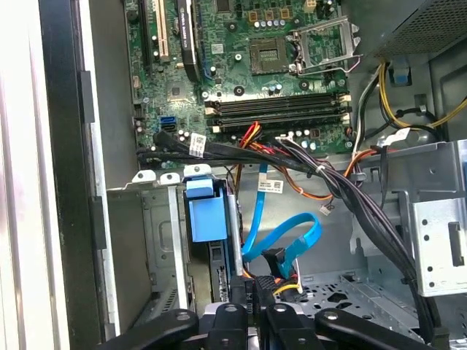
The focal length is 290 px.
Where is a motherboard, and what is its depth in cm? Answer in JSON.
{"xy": [217, 65], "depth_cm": 33.0}
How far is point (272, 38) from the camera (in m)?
0.331
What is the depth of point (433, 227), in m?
0.184
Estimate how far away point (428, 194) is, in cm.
21.7
